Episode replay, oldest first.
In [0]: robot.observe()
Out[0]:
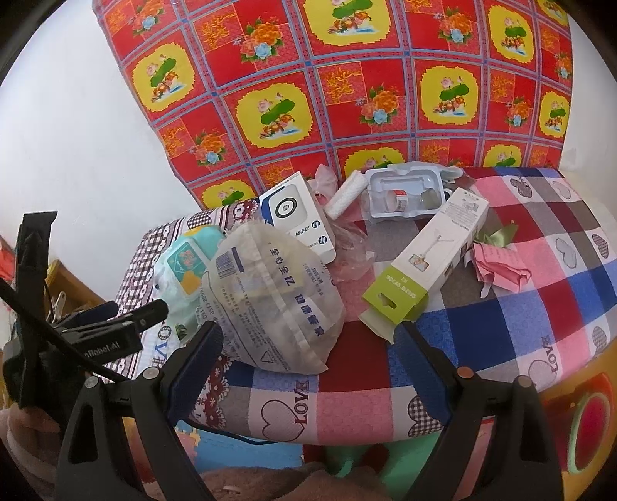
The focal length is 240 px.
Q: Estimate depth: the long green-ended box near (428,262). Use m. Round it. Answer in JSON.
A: {"answer_m": 0.23}
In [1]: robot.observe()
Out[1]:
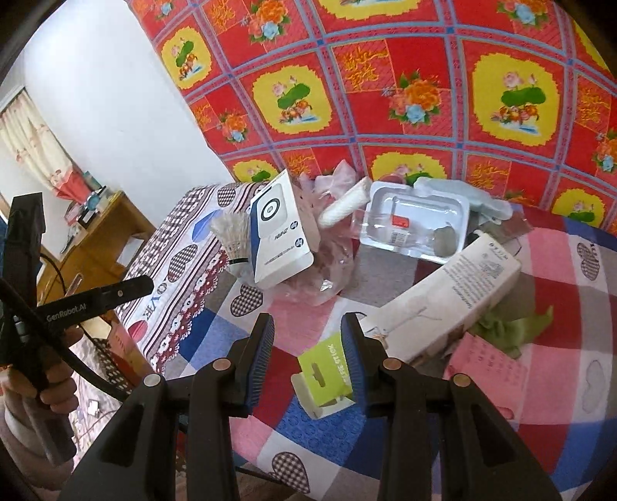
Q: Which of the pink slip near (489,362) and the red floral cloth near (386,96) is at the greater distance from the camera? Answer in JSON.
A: {"answer": "red floral cloth"}
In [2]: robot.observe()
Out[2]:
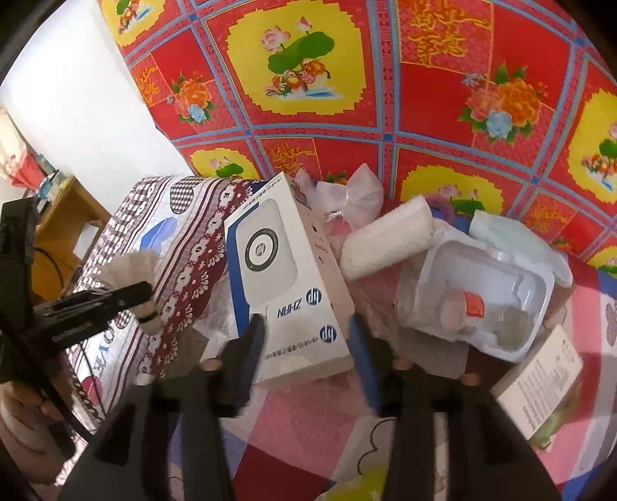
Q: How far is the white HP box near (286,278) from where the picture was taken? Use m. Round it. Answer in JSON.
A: {"answer_m": 0.15}
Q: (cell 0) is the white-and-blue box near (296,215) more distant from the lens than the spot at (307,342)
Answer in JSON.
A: {"answer": true}
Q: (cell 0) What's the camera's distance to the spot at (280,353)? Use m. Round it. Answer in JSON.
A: {"answer_m": 0.23}
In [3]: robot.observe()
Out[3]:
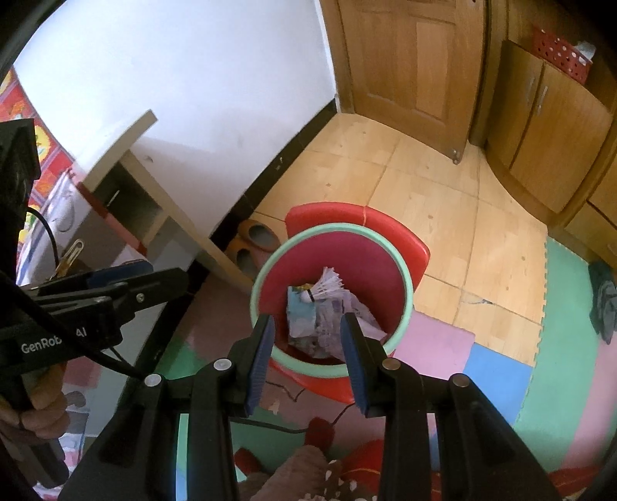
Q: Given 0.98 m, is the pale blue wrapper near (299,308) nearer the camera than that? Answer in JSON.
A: {"answer": true}
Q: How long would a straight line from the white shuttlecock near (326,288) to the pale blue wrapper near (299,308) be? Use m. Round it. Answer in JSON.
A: {"answer_m": 0.07}
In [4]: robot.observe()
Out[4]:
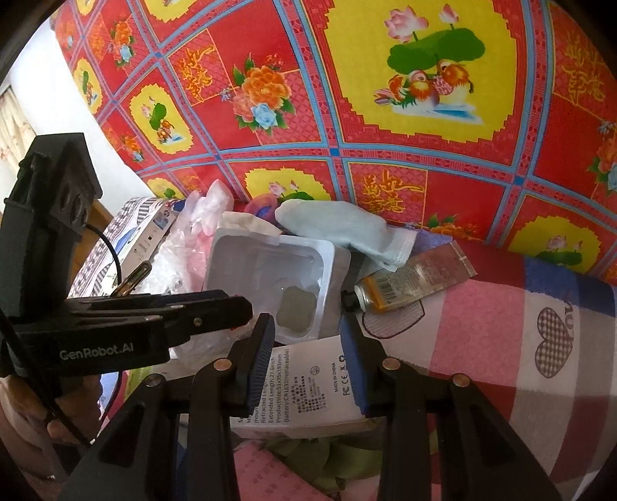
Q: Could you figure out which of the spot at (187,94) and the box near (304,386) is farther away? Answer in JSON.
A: {"answer": "spot at (187,94)"}
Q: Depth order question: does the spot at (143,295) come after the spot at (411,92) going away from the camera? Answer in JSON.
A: {"answer": true}
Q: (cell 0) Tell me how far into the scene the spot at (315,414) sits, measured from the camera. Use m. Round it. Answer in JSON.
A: {"answer_m": 0.20}
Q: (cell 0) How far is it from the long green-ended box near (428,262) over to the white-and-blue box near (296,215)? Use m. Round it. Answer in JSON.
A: {"answer_m": 0.17}
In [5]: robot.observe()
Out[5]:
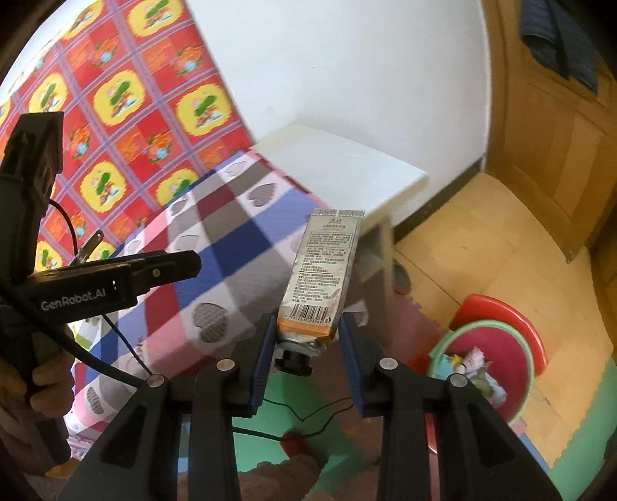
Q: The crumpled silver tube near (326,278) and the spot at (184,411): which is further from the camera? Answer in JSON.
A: {"answer": "crumpled silver tube near (326,278)"}
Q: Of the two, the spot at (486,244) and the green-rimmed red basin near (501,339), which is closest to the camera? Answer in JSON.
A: {"answer": "green-rimmed red basin near (501,339)"}
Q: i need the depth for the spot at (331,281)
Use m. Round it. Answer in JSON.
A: {"answer_m": 0.13}
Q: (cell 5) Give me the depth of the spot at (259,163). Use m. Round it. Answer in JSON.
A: {"answer_m": 0.43}
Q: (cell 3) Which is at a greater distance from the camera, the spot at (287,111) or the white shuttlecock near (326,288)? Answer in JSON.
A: {"answer": "spot at (287,111)"}
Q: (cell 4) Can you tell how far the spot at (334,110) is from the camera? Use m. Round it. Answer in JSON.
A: {"answer_m": 0.15}
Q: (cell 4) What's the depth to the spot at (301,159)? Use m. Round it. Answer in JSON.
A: {"answer_m": 0.20}
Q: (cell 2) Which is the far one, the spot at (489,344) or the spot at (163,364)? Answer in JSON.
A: {"answer": "spot at (163,364)"}
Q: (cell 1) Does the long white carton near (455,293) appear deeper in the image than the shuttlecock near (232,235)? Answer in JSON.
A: {"answer": false}
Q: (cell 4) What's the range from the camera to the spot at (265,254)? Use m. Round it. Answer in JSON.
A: {"answer_m": 0.20}
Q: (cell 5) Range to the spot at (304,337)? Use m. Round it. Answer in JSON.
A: {"answer_m": 0.12}
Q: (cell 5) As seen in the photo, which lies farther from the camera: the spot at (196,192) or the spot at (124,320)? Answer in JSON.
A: {"answer": "spot at (196,192)"}
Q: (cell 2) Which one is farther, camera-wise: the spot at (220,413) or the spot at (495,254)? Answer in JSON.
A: {"answer": "spot at (495,254)"}
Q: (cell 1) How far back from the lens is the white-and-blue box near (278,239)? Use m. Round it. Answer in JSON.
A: {"answer_m": 0.26}
